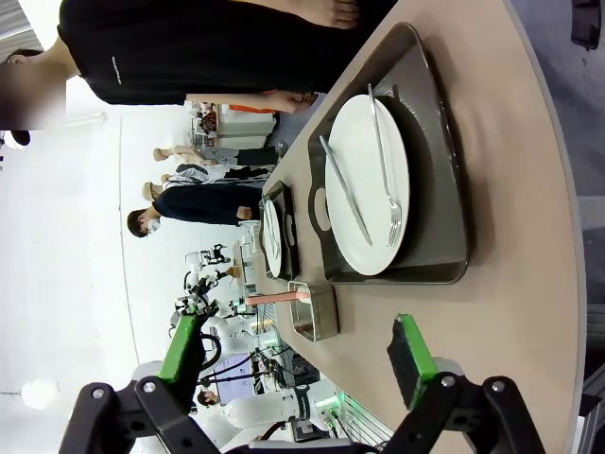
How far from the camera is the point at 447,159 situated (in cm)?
33.0

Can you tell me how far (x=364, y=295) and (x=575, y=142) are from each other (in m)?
0.903

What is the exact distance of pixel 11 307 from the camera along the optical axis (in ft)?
11.332

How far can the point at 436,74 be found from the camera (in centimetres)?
33.2

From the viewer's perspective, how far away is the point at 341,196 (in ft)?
1.845

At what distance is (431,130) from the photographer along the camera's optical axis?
0.351 m

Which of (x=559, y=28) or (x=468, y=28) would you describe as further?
(x=559, y=28)

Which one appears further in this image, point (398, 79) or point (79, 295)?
point (79, 295)

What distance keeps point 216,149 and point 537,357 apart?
14.484 feet

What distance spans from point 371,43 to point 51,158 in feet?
16.078

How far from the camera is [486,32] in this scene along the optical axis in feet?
0.817

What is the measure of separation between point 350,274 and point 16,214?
16.425 feet

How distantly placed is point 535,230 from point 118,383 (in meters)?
5.159

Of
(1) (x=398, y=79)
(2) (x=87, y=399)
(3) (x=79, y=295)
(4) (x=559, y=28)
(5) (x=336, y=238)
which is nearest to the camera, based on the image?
(2) (x=87, y=399)

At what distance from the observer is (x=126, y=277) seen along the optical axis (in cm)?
411.7

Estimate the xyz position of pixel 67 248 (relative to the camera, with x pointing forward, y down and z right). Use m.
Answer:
(3.814, 0.185, -3.155)

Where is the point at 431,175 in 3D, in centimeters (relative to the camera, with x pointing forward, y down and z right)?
(36.2, -6.6, 14.4)

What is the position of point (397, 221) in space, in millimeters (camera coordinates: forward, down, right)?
(412, -16, 116)

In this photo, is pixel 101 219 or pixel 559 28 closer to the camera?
pixel 559 28

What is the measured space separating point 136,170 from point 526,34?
468.3 cm

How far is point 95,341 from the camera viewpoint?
3.926 meters

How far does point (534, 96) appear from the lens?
21.7 centimetres

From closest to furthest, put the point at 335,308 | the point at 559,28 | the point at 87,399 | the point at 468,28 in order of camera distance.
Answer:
the point at 87,399 → the point at 468,28 → the point at 335,308 → the point at 559,28
